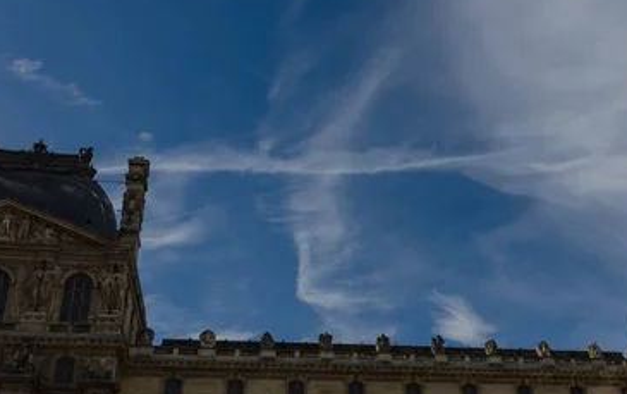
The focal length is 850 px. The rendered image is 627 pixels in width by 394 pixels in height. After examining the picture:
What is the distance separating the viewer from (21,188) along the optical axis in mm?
49913

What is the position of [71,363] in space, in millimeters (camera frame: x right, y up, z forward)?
(-12397, -8533, 45088)

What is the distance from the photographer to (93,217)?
50125 mm

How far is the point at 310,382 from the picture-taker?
162 feet

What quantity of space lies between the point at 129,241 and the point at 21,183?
7.31 metres

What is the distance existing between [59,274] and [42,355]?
4508 mm

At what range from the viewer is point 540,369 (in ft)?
168

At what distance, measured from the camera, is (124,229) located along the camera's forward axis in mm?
50546

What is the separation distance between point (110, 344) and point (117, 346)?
15.3 inches

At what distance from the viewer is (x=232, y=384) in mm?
48755

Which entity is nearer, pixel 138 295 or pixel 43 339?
pixel 43 339

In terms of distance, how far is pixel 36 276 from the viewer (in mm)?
46849

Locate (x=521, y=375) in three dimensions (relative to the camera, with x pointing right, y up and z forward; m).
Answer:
(12.55, -10.77, 51.15)

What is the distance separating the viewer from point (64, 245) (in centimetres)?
4796

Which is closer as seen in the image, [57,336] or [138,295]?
[57,336]

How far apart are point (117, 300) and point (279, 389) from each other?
10.3m

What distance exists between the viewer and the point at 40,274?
4690 centimetres

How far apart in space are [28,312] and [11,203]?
630 cm

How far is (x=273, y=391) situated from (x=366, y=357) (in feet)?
19.0

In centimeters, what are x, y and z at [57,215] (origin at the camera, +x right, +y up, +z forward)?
(-1438, -103, 4914)
